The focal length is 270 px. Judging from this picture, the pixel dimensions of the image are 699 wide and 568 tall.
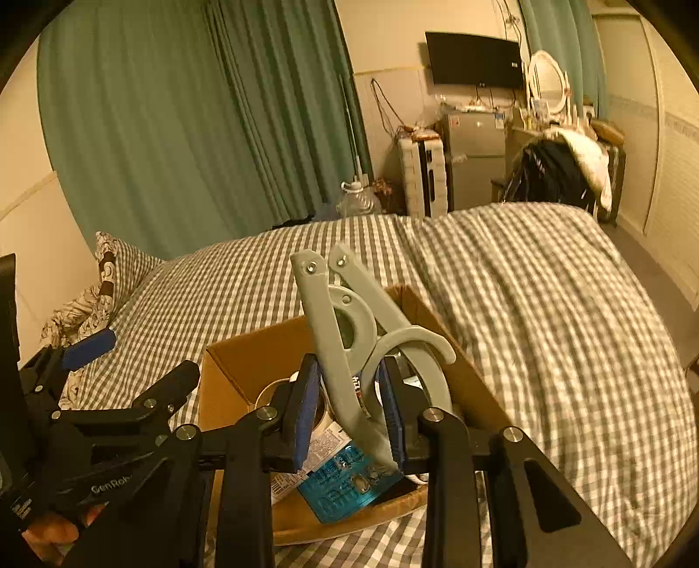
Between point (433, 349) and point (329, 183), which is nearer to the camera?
point (433, 349)

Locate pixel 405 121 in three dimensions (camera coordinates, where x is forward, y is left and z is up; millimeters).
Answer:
(1603, -402, 1210)

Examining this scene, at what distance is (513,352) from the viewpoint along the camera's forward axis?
263mm

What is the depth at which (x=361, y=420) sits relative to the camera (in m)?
0.108

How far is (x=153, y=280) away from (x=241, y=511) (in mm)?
768

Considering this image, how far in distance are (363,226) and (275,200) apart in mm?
1795

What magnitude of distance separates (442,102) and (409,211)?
0.825 metres

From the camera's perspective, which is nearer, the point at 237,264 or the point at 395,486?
the point at 395,486

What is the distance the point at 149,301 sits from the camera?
20.73 inches

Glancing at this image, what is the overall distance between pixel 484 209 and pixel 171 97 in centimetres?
153.9

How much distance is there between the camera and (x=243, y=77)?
4.698 feet

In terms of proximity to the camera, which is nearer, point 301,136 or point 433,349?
point 433,349

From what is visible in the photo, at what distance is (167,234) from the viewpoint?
101.6 centimetres

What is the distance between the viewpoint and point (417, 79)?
1382 mm

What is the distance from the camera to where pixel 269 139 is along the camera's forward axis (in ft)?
5.858

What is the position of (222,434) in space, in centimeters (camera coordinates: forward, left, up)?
(6.9, 3.9, -4.4)

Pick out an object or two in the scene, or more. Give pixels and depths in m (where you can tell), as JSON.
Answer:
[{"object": "teal packet", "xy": [345, 481], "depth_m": 0.195}, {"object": "grey folding plastic hanger", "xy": [350, 332]}]

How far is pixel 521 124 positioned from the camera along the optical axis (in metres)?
1.299
